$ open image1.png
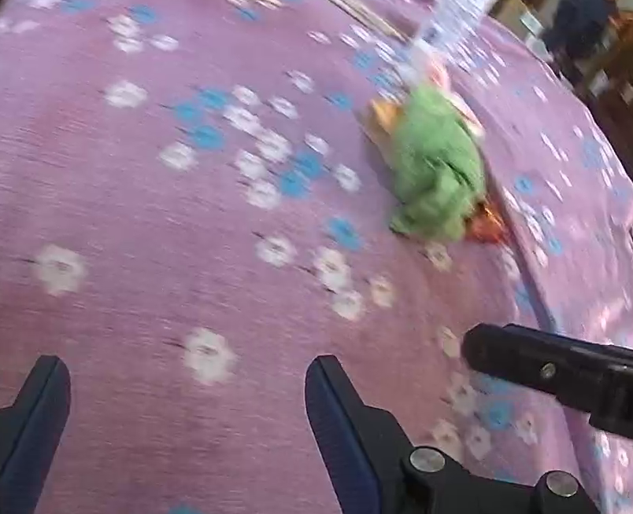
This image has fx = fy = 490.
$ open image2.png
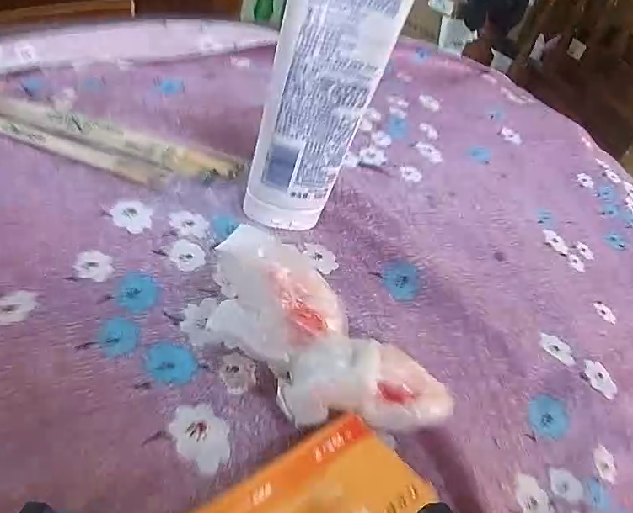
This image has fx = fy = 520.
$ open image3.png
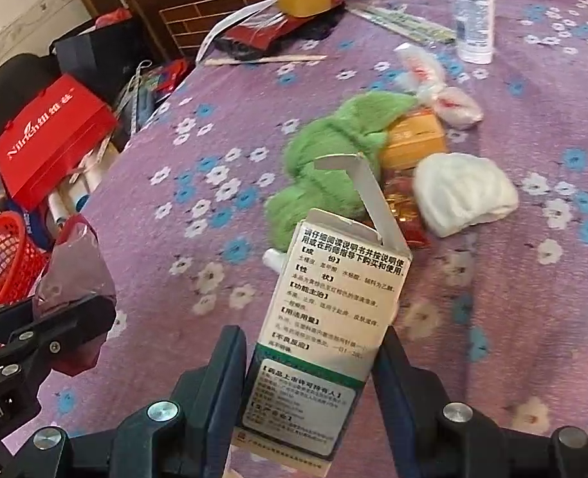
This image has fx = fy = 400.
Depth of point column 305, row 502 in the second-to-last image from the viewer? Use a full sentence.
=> The z-distance from the camera to point column 305, row 502 in the second-to-last image is 14.8 cm.
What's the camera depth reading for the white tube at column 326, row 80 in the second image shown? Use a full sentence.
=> From the lens, the white tube at column 326, row 80 in the second image shown is about 23.4 cm away.
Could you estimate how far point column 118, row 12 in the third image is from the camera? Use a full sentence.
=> The camera is separated from point column 118, row 12 in the third image by 111.1 cm.
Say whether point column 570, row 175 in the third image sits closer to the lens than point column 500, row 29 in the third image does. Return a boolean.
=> True
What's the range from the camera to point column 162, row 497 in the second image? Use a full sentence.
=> Measured from the camera, point column 162, row 497 in the second image is 15.7 cm away.
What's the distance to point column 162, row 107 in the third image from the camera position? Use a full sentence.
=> Measured from the camera, point column 162, row 107 in the third image is 50.3 cm away.
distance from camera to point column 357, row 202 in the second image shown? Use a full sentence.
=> The camera is separated from point column 357, row 202 in the second image shown by 31.3 cm.
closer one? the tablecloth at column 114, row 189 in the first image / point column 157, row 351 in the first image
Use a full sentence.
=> Of point column 157, row 351 in the first image and the tablecloth at column 114, row 189 in the first image, the one nearer the lens is point column 157, row 351 in the first image.
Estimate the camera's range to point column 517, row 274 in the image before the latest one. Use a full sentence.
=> Looking through the camera, point column 517, row 274 in the image before the latest one is about 33.0 cm away.
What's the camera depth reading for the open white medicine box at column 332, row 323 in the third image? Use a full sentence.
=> The distance from the camera to the open white medicine box at column 332, row 323 in the third image is 11.1 cm.
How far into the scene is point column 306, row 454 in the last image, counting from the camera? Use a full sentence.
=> The z-distance from the camera to point column 306, row 454 in the last image is 10.8 cm.
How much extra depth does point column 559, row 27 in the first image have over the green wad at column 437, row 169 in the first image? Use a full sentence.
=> Depth-wise, point column 559, row 27 in the first image exceeds the green wad at column 437, row 169 in the first image by 222.8 cm.
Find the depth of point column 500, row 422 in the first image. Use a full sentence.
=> Measured from the camera, point column 500, row 422 in the first image is 28.3 cm away.
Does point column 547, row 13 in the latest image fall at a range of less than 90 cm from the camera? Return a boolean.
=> True
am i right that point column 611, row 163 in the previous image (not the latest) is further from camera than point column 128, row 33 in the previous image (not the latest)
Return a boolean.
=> True
